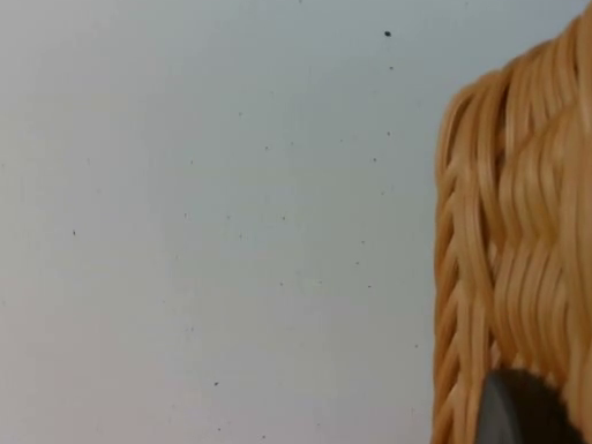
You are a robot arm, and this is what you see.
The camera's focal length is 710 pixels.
(1) What's the distance from my viewpoint to the point at (320,396)? Reply in plain English.
Solution: Maybe 248 mm.
(2) The point at (54,235) — depth? Reply in plain English.
Solution: It's roughly 220 mm from the lens.
(3) The point at (240,413) further away than the point at (537,441)?
Solution: Yes
